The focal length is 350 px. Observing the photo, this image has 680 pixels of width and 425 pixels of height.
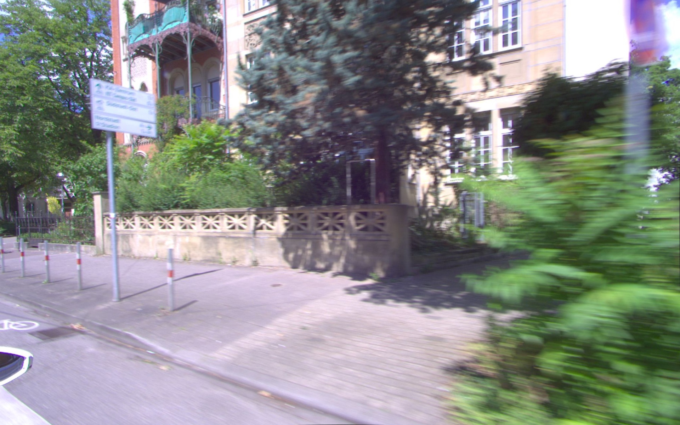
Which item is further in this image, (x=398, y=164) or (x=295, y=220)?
(x=398, y=164)

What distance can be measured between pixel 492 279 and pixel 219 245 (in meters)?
6.57

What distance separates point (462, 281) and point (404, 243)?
1248mm

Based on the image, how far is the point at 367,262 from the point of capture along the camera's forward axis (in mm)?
7131

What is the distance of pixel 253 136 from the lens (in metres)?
6.71

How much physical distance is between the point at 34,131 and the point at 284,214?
22.9m

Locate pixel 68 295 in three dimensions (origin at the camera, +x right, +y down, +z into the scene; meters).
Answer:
(-4.92, 1.33, 6.30)

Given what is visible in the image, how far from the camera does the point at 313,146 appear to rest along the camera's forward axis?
7.83 metres

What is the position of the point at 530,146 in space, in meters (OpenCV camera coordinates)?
(2.90, -1.06, 5.30)

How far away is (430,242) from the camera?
809cm

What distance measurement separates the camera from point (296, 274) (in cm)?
742

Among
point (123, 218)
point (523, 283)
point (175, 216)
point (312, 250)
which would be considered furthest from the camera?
point (123, 218)

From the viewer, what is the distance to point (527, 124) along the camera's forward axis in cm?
532

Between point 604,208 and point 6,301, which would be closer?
point 604,208

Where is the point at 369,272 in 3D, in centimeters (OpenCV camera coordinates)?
(59, 105, 710)

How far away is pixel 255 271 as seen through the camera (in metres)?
7.85

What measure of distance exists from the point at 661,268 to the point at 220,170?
1061cm

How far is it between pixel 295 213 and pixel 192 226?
137 inches

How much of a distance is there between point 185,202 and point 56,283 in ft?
12.7

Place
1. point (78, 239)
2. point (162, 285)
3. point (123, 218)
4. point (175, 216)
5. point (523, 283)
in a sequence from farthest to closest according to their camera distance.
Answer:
point (78, 239) → point (123, 218) → point (175, 216) → point (162, 285) → point (523, 283)

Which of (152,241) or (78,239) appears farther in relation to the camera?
(78,239)

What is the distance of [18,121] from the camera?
65.8 ft

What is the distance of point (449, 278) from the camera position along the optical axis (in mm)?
6669
